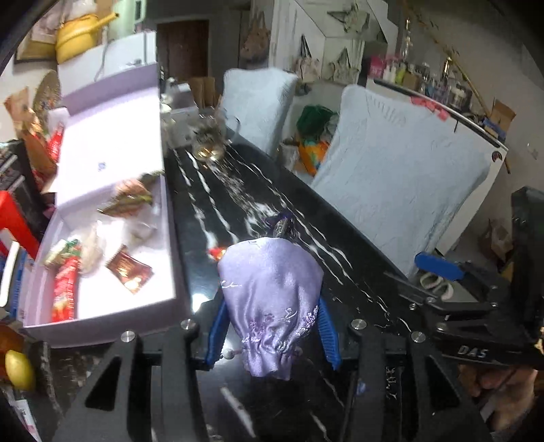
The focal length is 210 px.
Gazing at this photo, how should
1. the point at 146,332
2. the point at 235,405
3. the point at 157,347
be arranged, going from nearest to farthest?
1. the point at 157,347
2. the point at 235,405
3. the point at 146,332

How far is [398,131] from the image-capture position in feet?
1.381

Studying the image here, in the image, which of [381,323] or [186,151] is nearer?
[381,323]

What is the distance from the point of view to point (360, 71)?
1774 millimetres

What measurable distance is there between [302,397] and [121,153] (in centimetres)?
41.2

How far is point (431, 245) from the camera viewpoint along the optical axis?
39.5cm

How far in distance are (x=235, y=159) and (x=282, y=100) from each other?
284mm

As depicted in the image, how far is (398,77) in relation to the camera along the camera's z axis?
0.996 m

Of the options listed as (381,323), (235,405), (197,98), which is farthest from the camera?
(197,98)

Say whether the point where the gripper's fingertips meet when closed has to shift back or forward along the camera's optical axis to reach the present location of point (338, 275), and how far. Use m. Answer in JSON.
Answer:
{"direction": "forward", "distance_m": 0.117}

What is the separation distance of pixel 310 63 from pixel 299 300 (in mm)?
2249

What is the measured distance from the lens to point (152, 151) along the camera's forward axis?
0.283 metres

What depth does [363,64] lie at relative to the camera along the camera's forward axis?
1.730 m

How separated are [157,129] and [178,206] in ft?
0.474

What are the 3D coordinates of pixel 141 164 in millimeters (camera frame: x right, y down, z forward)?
(-205, -104, 274)

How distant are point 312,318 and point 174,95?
1.759 feet

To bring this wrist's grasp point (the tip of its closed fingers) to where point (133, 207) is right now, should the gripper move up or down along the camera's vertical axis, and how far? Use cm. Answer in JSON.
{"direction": "up", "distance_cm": 6.3}

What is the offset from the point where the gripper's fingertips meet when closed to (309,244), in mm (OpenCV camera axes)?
(53, -15, 151)

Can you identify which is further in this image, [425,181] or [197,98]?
[197,98]

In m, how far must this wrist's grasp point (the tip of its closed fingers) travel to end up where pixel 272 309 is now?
0.040

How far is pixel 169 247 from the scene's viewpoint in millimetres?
190

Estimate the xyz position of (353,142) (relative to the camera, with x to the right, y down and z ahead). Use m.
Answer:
(0.228, -0.240, 0.508)

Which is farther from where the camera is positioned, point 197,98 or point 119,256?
point 197,98

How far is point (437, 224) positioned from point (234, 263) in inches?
19.24

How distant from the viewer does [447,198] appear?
0.345 meters

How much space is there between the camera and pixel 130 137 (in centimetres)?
27.2

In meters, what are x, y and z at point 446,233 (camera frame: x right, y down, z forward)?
(1.302, 0.027, 1.146)
